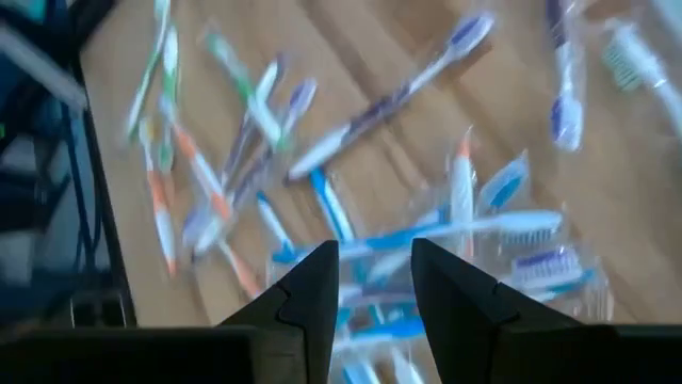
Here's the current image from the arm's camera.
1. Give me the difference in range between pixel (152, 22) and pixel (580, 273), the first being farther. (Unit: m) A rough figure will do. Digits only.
0.26
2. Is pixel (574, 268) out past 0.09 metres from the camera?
yes
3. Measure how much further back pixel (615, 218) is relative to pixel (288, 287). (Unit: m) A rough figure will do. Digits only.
0.10
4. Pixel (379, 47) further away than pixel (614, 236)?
yes
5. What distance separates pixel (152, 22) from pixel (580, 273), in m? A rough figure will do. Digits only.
0.52
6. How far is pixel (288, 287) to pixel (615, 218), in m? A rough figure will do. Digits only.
0.18
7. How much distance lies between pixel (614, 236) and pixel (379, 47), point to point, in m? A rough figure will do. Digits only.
0.20
